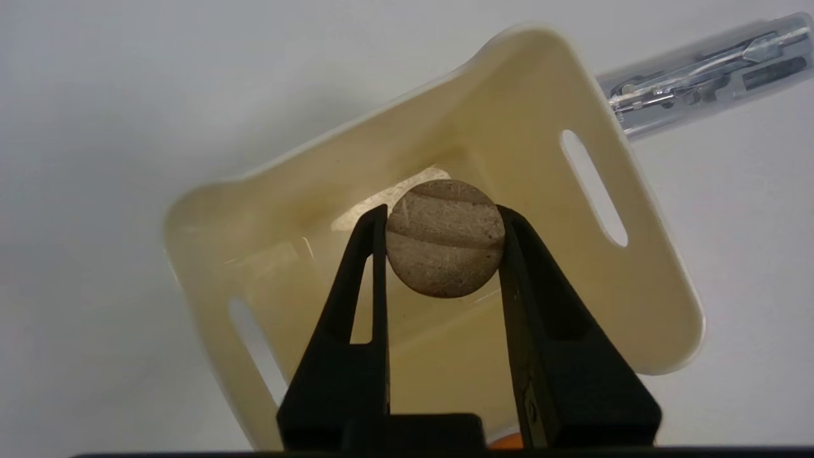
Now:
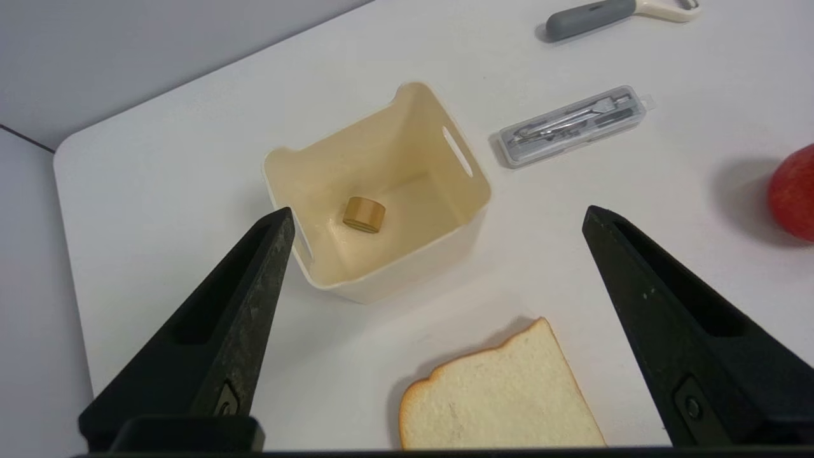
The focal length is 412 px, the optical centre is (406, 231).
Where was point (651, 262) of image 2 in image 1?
on the gripper
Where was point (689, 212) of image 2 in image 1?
out of view
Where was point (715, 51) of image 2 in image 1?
out of view
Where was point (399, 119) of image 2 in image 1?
[462, 92]
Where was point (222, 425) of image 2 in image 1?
on the gripper
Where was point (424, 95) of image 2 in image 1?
[539, 52]
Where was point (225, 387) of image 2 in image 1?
on the gripper
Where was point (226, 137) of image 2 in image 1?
[103, 55]
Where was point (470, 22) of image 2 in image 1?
out of view
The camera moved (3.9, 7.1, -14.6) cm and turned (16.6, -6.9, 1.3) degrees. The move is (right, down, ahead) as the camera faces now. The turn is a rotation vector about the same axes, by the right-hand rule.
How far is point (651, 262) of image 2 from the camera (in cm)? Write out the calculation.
Match in image 1: it moves with the camera, so can't triangulate
Depth ≈ 9.7 cm
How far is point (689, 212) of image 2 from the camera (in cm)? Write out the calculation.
Match in image 1: out of view, so can't triangulate
Depth ≈ 33.6 cm
